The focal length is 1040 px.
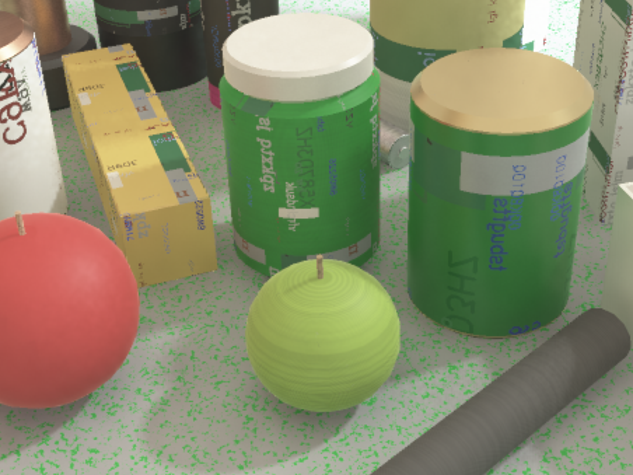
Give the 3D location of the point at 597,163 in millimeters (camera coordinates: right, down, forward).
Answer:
(142, -38, 535)

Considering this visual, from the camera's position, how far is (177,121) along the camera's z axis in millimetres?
649

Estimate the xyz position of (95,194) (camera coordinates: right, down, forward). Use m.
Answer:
(-0.124, -0.024, 0.580)

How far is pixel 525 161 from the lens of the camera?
0.41 metres

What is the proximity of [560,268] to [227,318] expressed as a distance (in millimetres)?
152

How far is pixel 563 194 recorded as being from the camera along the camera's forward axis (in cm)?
42.9

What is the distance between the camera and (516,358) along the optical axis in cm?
45.6

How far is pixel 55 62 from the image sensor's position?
649 millimetres

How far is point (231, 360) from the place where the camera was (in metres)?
0.46

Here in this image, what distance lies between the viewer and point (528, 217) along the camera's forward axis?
427 millimetres

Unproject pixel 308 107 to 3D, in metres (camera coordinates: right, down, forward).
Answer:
(-0.003, -0.056, 0.449)

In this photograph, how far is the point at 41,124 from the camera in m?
0.51

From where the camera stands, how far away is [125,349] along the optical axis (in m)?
0.42
